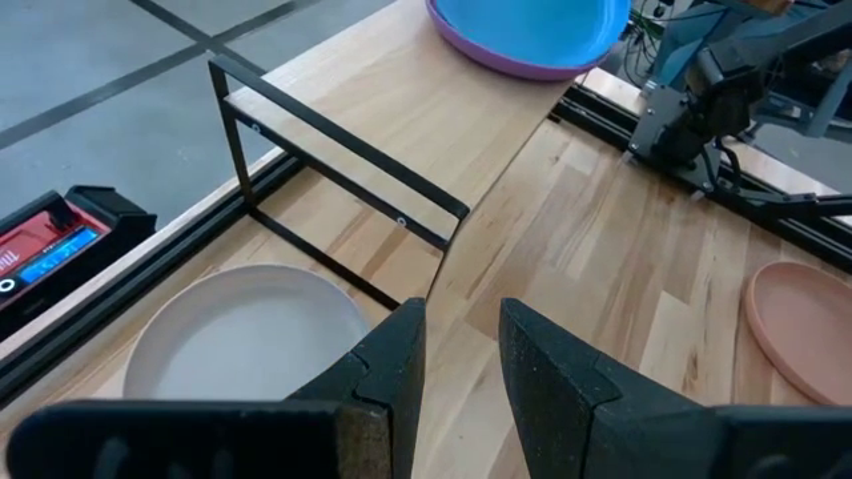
forward TCP travel left to the blue plate at pixel x=557, y=33 (cm): 36.2
the round white shallow plate at pixel x=261, y=325 horizontal offset from tool tip (cm; use signs: + is right): -15.5
hand-cam up/down offset from the gripper's centerline to the blue plate at pixel x=557, y=33 (cm; use signs: + is down): -10.4
sideways offset of the blue plate at pixel x=557, y=33 from fingertips (cm; count right as positive): 11.3
the round white shallow plate at pixel x=261, y=325 depth (from camera) (cm): 37.2
Wrist image vertical direction from the gripper's centerline for the round white shallow plate at pixel x=261, y=325: down
